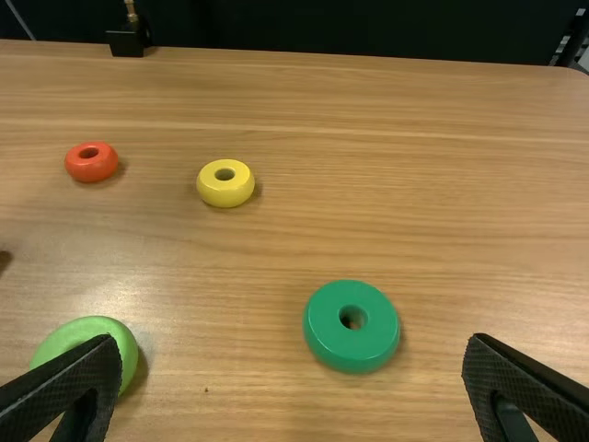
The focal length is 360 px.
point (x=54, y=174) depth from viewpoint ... 0.324 m
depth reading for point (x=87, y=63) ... 0.498 m
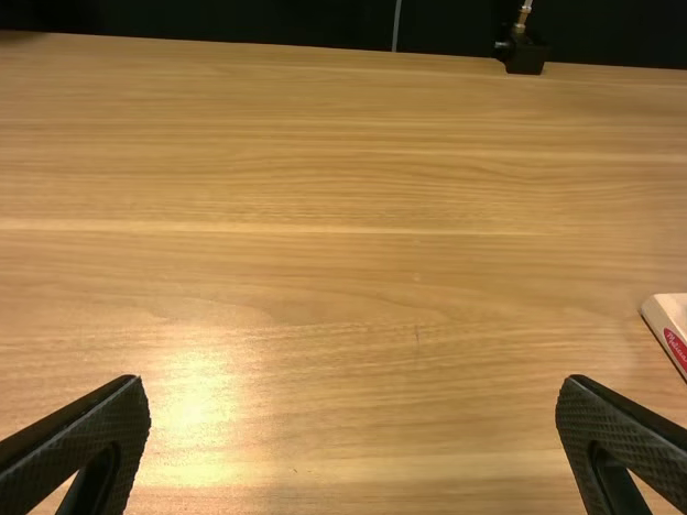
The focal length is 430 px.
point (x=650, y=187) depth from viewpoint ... 0.380 m
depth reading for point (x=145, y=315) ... 0.247 m
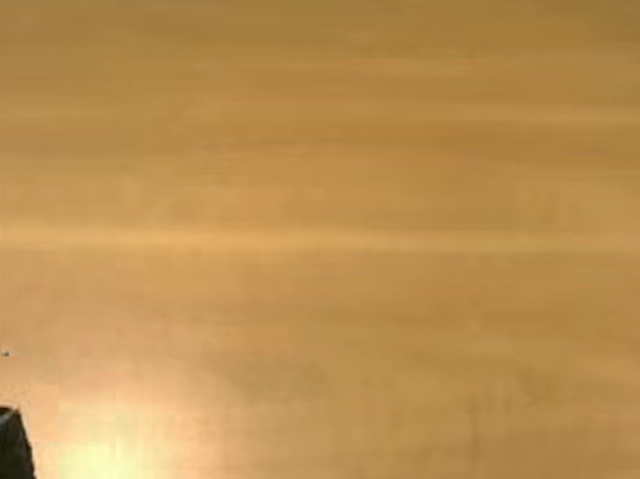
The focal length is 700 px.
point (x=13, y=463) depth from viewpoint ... 0.080 m
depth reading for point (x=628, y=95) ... 0.422 m
